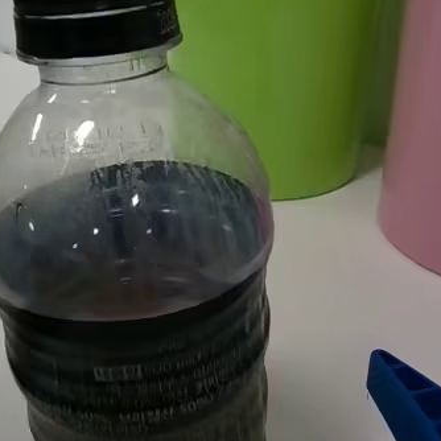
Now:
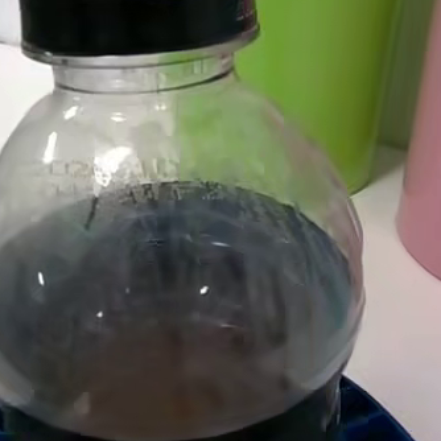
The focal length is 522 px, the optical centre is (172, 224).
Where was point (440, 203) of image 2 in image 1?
[412, 193]
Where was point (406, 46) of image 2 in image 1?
[387, 52]
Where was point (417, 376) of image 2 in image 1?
[390, 345]
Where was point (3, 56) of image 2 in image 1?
[9, 64]
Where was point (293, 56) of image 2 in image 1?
[280, 61]
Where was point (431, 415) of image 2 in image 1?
hidden
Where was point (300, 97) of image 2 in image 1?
[287, 98]
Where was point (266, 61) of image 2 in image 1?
[255, 66]
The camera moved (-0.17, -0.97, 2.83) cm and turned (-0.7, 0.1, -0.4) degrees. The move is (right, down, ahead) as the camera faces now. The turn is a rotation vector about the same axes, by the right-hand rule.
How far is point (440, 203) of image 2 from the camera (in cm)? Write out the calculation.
Same point in image 1: (412, 193)
Lens distortion: small
Corrected for the turn = (412, 193) rotated by (0.7, -0.1, 0.4) degrees = (411, 188)
Parallax in x = 411 - 440 = -29 px
Pixels from centre = 411 - 172 = 239 px
Depth = (focal length * move right - pixels from centre * move ahead) / parallax = (522 * (-0.17) - 239 * 2.83) / (-29) = (-88.74 - 676.37) / (-29) = -765.11 / (-29) = 26.4 cm
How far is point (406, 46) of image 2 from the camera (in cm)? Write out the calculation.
Same point in image 1: (387, 52)
Lens distortion: small
Corrected for the turn = (387, 52) rotated by (0.7, -0.1, 0.4) degrees = (388, 47)
Parallax in x = 388 - 406 = -18 px
Pixels from centre = 388 - 172 = 216 px
Depth = (focal length * move right - pixels from centre * move ahead) / parallax = (522 * (-0.17) - 216 * 2.83) / (-18) = (-88.74 - 611.28) / (-18) = -700.02 / (-18) = 38.9 cm
